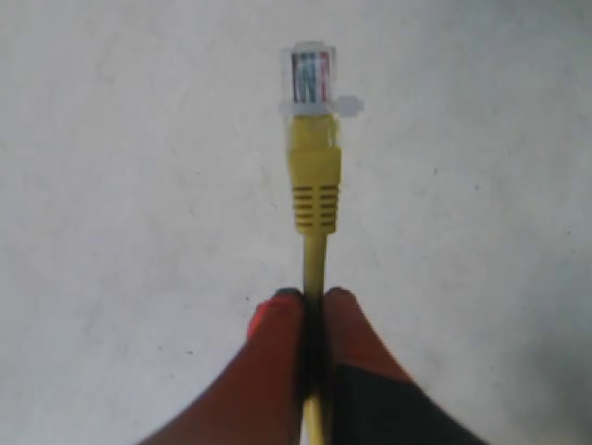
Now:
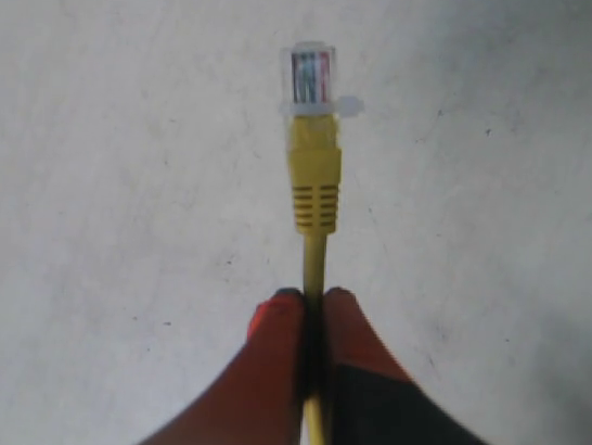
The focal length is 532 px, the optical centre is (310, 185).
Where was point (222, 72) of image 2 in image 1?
[243, 131]
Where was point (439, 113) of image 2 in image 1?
[433, 172]
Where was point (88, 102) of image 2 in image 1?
[120, 154]
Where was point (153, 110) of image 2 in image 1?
[180, 162]
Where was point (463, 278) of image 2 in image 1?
[453, 314]
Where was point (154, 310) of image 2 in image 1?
[178, 341]
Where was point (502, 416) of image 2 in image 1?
[485, 433]
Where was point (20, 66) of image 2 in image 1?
[56, 120]
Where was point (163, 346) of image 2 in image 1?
[185, 373]
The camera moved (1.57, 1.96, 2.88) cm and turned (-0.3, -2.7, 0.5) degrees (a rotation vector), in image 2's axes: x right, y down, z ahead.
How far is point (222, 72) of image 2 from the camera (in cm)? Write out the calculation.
Same point in image 1: (243, 131)
Lens distortion: small
Without the rotation = (243, 131) rotated by (0.3, 2.7, -0.5) degrees = (268, 129)
Disparity in y = 129 − 72 = 57 px
Pixels from centre = 129 − 185 = -56 px
Depth = (focal length × move down − pixels from centre × move ahead) / disparity = (532 × 1.96 − (-56) × 2.88) / 57 = (1042.72 − (-161.28)) / 57 = 1204 / 57 = 21.1 cm
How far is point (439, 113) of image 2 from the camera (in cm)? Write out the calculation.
Same point in image 1: (433, 172)
Lens distortion: small
Without the rotation = (433, 172) rotated by (0.3, 2.7, -0.5) degrees = (460, 168)
Disparity in y = 168 − 113 = 55 px
Pixels from centre = 168 − 185 = -17 px
Depth = (focal length × move down − pixels from centre × move ahead) / disparity = (532 × 1.96 − (-17) × 2.88) / 55 = (1042.72 − (-48.96)) / 55 = 1091.68 / 55 = 19.8 cm
